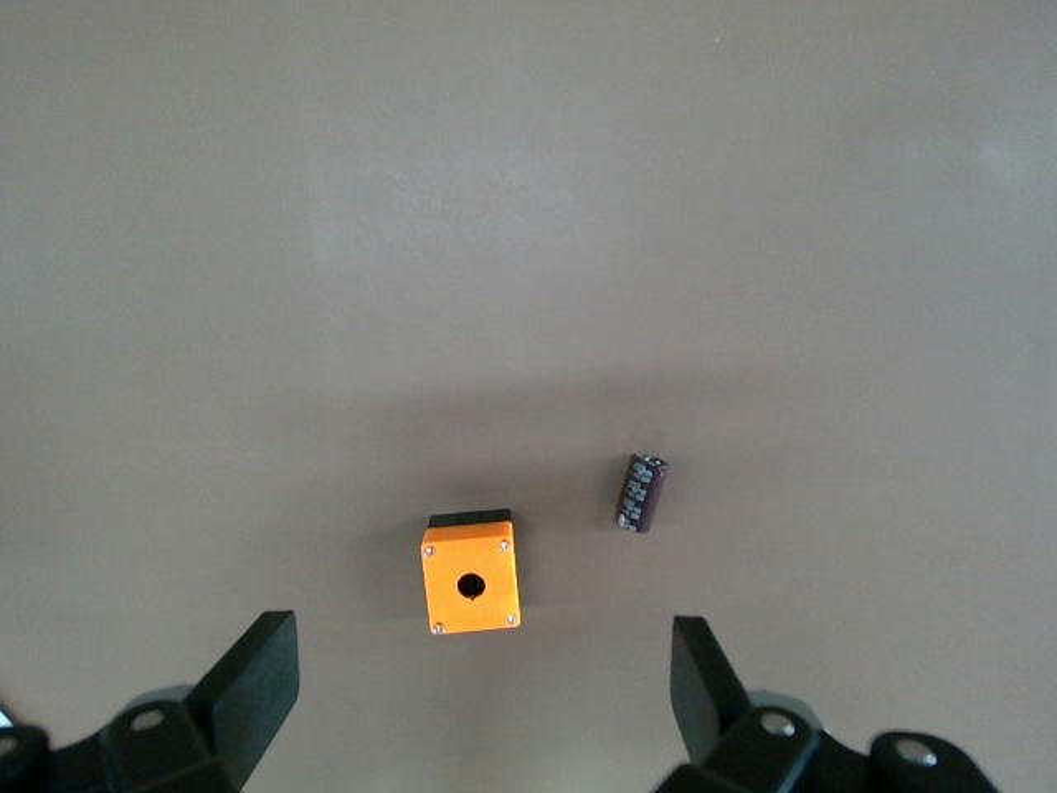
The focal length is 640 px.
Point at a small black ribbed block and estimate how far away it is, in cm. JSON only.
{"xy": [644, 491], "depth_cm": 52.8}
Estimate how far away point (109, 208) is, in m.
0.49
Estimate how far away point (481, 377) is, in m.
0.53
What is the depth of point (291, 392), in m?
0.53
